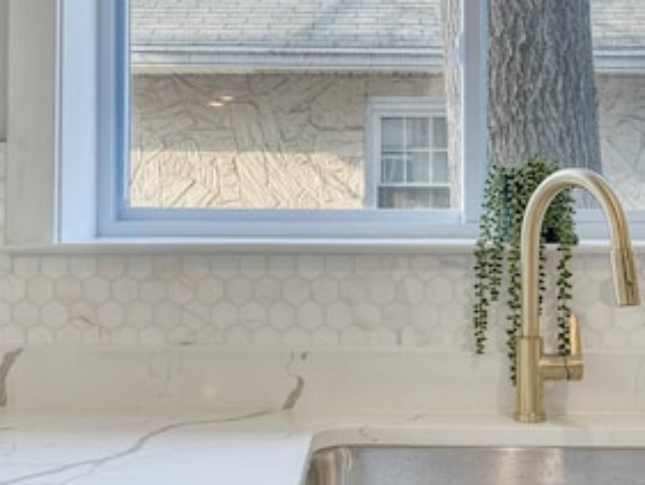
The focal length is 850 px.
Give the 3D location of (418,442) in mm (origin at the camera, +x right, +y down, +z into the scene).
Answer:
(155, 318, 1360)

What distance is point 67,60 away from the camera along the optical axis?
1.51 metres

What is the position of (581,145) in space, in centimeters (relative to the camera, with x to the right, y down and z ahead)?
(51, -19, 163)

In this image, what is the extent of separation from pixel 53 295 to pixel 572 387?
90 cm

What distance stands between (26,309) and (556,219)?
924 mm

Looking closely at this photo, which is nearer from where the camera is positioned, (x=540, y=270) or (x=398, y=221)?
(x=540, y=270)

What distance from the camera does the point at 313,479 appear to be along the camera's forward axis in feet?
4.28

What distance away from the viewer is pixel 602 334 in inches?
56.3

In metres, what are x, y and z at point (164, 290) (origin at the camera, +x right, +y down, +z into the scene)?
(-0.27, 0.08, 1.48)

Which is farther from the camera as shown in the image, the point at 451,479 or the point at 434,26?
the point at 434,26

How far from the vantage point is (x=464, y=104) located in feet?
5.30

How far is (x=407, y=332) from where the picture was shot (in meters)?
1.46

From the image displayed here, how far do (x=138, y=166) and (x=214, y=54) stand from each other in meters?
0.27

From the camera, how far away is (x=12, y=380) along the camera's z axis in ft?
4.86

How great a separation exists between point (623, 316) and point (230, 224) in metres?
0.75

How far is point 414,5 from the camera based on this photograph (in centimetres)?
166

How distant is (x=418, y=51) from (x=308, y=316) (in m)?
0.58

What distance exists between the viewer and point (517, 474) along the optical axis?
4.46ft

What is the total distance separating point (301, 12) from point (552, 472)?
979mm

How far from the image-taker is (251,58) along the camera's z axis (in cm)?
169
